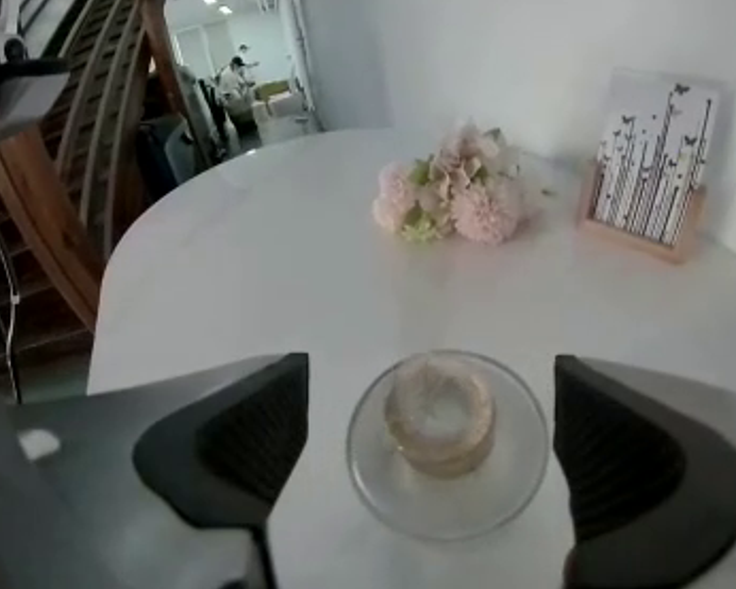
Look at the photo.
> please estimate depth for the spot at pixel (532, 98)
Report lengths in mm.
~335 millimeters.
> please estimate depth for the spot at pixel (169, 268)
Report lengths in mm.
~365 millimeters.
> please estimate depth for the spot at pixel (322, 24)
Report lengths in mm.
~1560 millimeters.
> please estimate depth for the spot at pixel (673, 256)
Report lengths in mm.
~195 millimeters.
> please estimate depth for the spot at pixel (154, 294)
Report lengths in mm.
~334 millimeters.
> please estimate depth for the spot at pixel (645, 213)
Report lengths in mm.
~205 millimeters.
